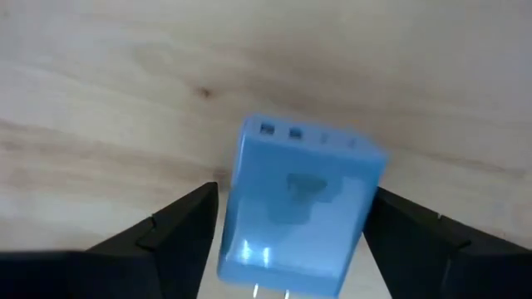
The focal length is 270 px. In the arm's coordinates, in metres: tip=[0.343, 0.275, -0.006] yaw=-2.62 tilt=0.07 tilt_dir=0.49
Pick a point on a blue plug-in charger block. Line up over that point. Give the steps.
Blue plug-in charger block: at (299, 203)
Where the gripper would land: (291, 194)
Offset right in the image ≈ 0.002 m
Offset up in the image ≈ 0.011 m (measured parallel to the ground, though from here the point appears below the landing spot)
Image right, in the arm's axes = (cos(yaw), sin(yaw)) = (cos(-2.62), sin(-2.62)) = (-0.867, -0.498)
Image up, in the arm's axes = (-sin(yaw), cos(yaw)) = (0.498, -0.867)
Move = offset right × image right + offset up × image up = 0.002 × (-0.867, -0.498) + 0.011 × (0.498, -0.867) = (0.004, -0.011) m
New position = tip + move = (0.343, 0.275) + (0.004, -0.011) = (0.347, 0.264) m
Length of the move = √(0.004² + (-0.011)²) = 0.012 m
Already lined up (within 0.02 m)? 0.012 < 0.02, so yes
